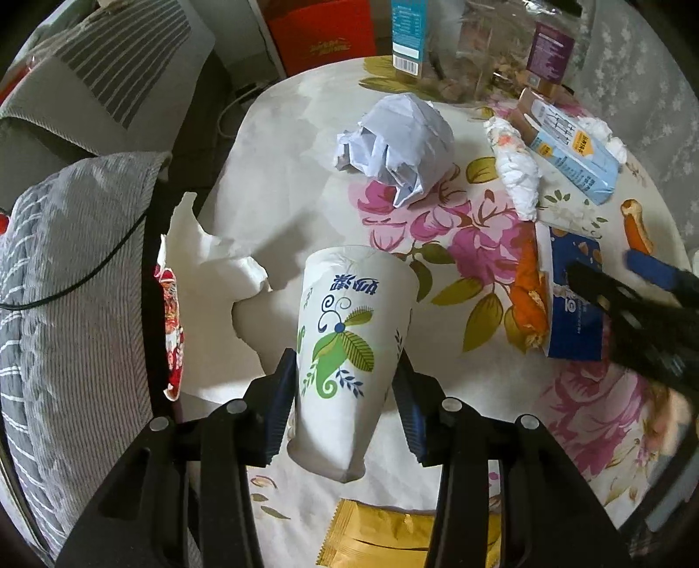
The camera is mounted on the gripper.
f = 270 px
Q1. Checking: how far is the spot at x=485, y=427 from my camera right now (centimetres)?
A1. Roughly 6.3 centimetres from the viewpoint.

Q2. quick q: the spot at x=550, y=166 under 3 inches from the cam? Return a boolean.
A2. false

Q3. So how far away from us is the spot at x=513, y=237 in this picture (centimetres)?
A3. That's 17.0 centimetres.

